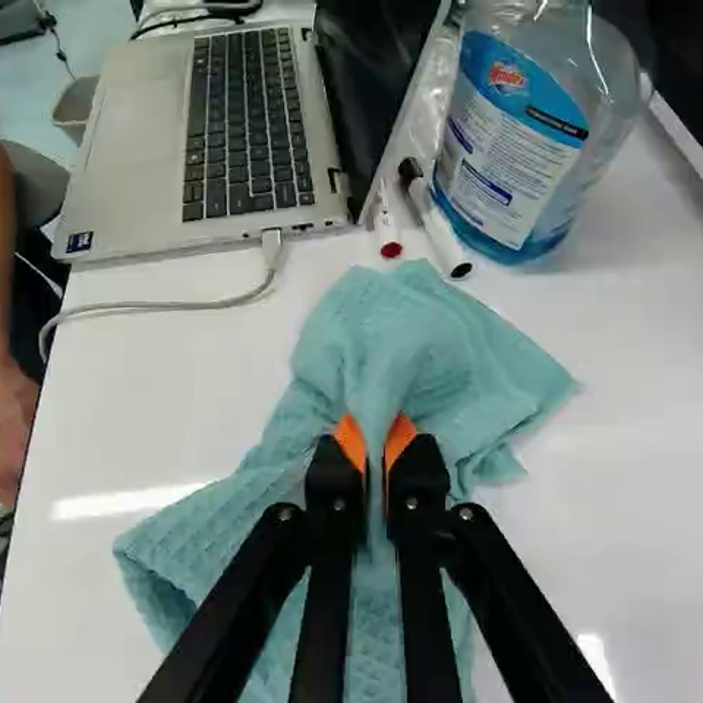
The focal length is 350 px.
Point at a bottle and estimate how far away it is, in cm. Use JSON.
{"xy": [551, 94], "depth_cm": 16.7}
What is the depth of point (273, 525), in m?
0.12
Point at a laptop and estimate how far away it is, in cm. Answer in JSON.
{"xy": [235, 132], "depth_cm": 30.7}
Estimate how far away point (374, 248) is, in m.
0.27
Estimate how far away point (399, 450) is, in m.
0.14
